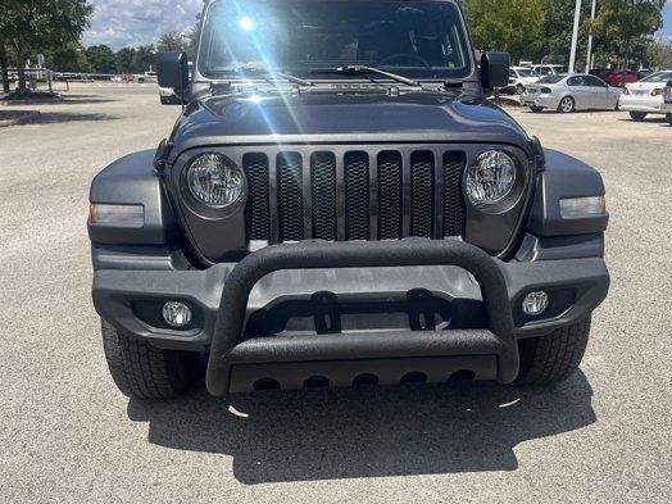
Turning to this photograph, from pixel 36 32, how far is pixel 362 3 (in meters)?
30.6

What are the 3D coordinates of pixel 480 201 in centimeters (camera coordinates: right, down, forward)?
(58, -20, 273)

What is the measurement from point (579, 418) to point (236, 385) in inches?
63.7

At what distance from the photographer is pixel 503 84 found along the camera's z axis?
4137 mm

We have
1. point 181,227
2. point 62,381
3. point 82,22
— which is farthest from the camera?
point 82,22

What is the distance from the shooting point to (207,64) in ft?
13.1

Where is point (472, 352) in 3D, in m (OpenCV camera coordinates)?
(0.49, 0.36, 2.43)

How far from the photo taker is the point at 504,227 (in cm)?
276

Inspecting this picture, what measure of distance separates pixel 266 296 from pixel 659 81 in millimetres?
19772

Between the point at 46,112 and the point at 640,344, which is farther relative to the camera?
the point at 46,112

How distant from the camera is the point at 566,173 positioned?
2.85 meters

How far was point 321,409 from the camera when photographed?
3265 mm

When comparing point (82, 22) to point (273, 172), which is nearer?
point (273, 172)

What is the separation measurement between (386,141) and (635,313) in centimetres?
263

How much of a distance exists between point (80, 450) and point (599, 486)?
2.12 m

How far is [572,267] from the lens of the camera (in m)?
2.66

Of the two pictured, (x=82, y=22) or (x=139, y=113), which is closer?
(x=139, y=113)

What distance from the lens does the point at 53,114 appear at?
22.9 meters

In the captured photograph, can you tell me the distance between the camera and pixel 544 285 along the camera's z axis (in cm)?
256

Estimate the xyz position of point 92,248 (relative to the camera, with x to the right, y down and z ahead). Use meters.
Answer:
(-0.97, -0.02, 2.79)

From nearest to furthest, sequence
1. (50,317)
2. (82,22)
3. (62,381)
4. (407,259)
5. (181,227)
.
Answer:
(407,259)
(181,227)
(62,381)
(50,317)
(82,22)

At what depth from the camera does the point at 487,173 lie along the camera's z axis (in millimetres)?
2729

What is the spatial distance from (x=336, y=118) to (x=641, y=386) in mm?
2060
